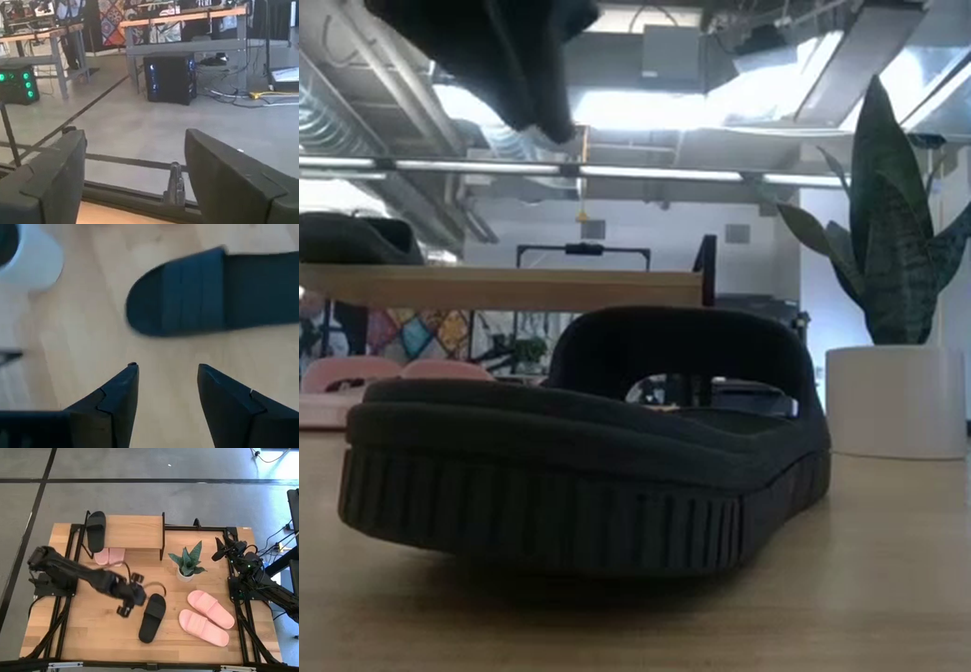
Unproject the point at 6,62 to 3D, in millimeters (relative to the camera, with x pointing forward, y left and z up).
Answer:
(3342, 1825, 630)

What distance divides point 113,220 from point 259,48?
10.230ft

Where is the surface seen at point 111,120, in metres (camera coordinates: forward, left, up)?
(2.712, 0.375, -0.077)

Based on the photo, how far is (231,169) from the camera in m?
0.079

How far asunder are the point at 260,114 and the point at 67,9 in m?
2.524

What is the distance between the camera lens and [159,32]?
3.154 metres

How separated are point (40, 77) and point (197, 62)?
1.950 m

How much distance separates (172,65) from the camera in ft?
9.187

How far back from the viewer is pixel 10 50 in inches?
133.72

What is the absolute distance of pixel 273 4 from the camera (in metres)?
2.786

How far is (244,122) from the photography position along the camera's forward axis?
2.379 m

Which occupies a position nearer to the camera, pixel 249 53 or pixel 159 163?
pixel 159 163

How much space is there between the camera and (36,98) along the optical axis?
11.180ft

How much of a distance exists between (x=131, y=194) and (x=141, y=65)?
9.836 ft

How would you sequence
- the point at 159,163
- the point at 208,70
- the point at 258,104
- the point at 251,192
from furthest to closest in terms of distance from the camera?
the point at 208,70
the point at 258,104
the point at 159,163
the point at 251,192

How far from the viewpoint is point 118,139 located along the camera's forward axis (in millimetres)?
2352

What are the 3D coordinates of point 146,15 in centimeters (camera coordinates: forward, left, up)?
(302.3, 4.3, 104.7)

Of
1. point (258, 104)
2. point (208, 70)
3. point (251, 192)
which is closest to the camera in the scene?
point (251, 192)

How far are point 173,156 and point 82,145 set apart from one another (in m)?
1.989

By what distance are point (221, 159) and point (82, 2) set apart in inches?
149.16

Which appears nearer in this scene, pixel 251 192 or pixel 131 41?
pixel 251 192

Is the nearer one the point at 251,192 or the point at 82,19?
the point at 251,192

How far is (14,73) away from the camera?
320.9 cm
